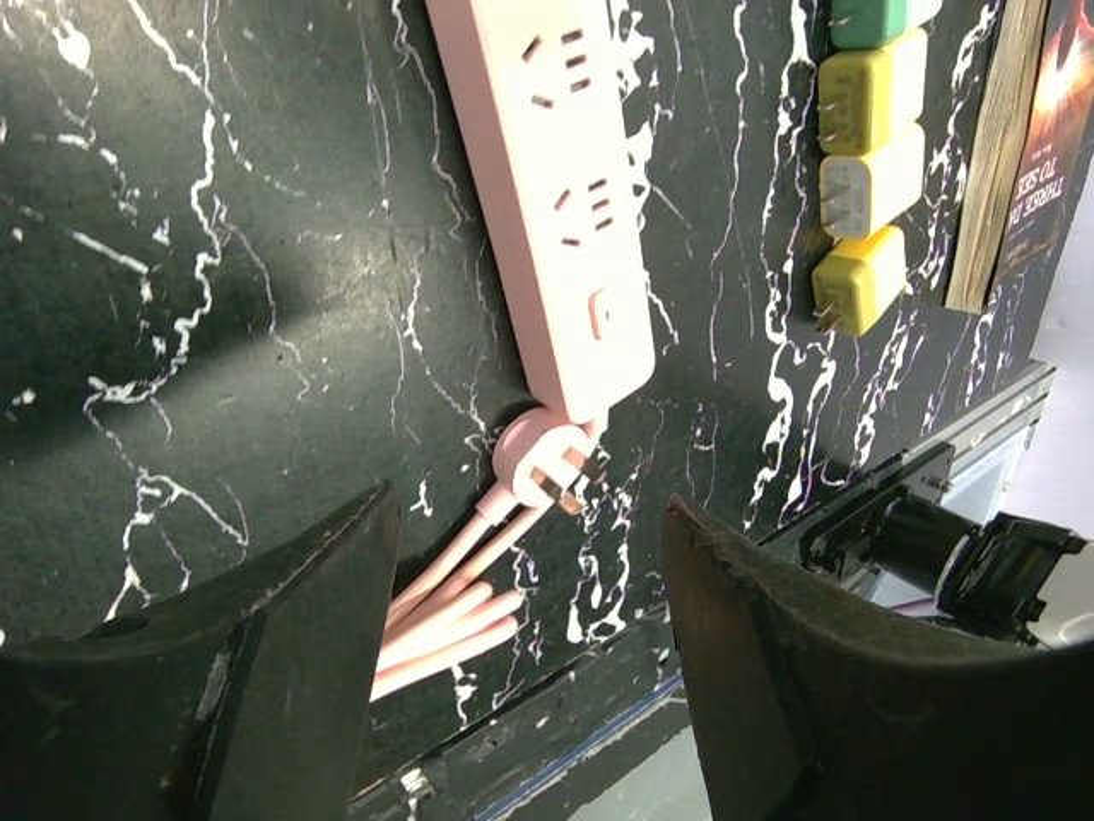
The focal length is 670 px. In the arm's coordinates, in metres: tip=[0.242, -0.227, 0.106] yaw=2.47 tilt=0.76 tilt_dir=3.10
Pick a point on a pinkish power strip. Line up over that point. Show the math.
Pinkish power strip: pixel (530, 72)
Going straight down, the gripper lands at: (357, 376)
Gap right in the image ~ 0.048 m
Gap up in the image ~ 0.086 m
Image right, in the arm's axes = (cos(yaw), sin(yaw)) = (cos(2.47), sin(2.47)) = (-0.783, 0.622)
Image up, in the arm's axes = (-sin(yaw), cos(yaw)) = (-0.622, -0.783)
Move = gap right * image right + gap up * image up = 0.048 * (-0.783, 0.622) + 0.086 * (-0.622, -0.783) = (-0.091, -0.037) m
Goal = tip + move = (0.242, -0.227) + (-0.091, -0.037) = (0.151, -0.264) m
Length of the move = sqrt((-0.091)**2 + (-0.037)**2) = 0.098 m
Lined up before moving (within 0.02 m)? 0.098 >= 0.02, so no
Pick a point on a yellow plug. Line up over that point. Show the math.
Yellow plug: pixel (860, 277)
Going straight down, the gripper lands at: (357, 376)
Gap right in the image ~ 0.248 m
Gap up in the image ~ 0.001 m
Image right, in the arm's axes = (cos(yaw), sin(yaw)) = (cos(2.47), sin(2.47)) = (-0.783, 0.622)
Image up, in the arm's axes = (-sin(yaw), cos(yaw)) = (-0.622, -0.783)
Move = gap right * image right + gap up * image up = 0.248 * (-0.783, 0.622) + 0.001 * (-0.622, -0.783) = (-0.195, 0.153) m
Goal = tip + move = (0.242, -0.227) + (-0.195, 0.153) = (0.047, -0.074) m
Length of the move = sqrt((-0.195)**2 + 0.153**2) = 0.248 m
Lined up before moving (within 0.02 m)? 0.248 >= 0.02, so no
